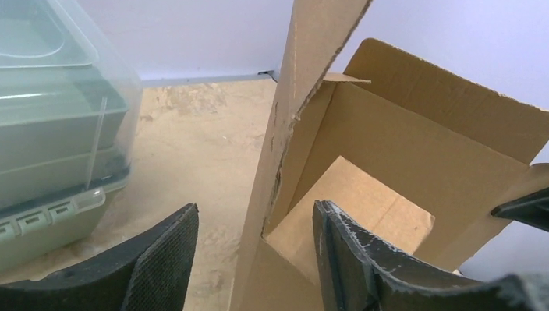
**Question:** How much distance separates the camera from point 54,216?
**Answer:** 252 millimeters

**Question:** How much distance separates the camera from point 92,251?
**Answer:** 359 millimeters

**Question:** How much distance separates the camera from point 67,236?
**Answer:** 326 millimeters

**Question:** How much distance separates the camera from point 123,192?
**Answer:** 427 millimeters

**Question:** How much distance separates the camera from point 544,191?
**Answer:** 309 millimeters

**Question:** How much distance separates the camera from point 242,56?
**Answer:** 783 millimeters

